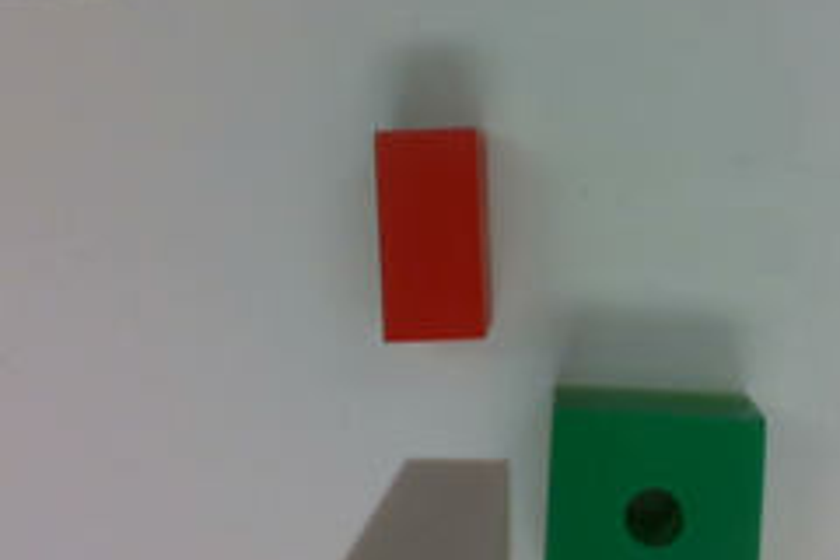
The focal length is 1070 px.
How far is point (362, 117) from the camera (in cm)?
32.4
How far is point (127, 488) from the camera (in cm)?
33.1
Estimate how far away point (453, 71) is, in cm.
32.3
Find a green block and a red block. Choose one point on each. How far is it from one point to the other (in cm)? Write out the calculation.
Green block: pixel (659, 470), depth ≈ 30.3 cm
Red block: pixel (432, 232), depth ≈ 29.8 cm
Offset in the image plane ≈ 9.2 cm
Depth offset = 30.3 - 29.8 = 0.5 cm
Straight-line distance = √(offset in the image plane² + depth offset²) = √(9.2² + 0.5²) = 9.2 cm
